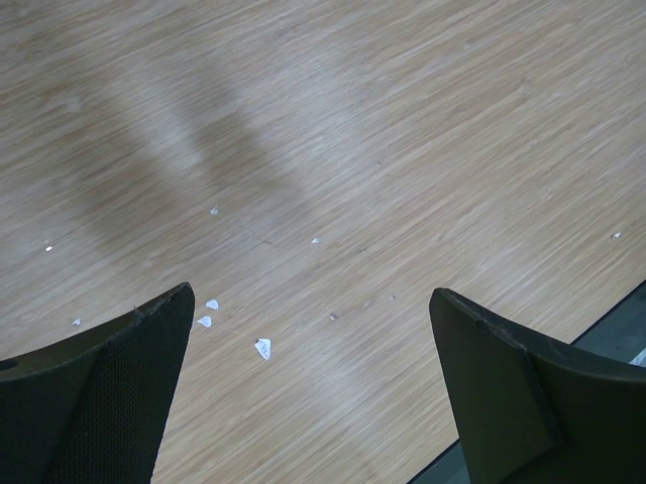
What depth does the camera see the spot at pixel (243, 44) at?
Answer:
approx. 176 mm
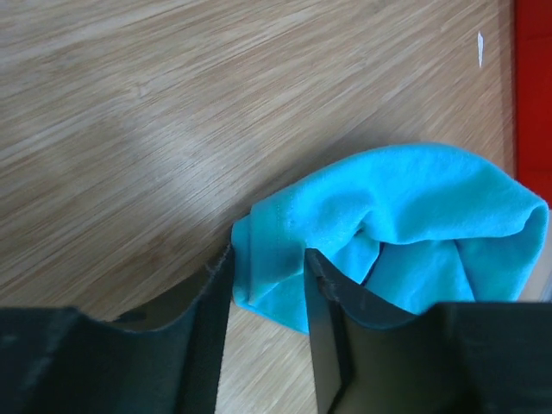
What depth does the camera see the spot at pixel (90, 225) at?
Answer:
approx. 114 mm
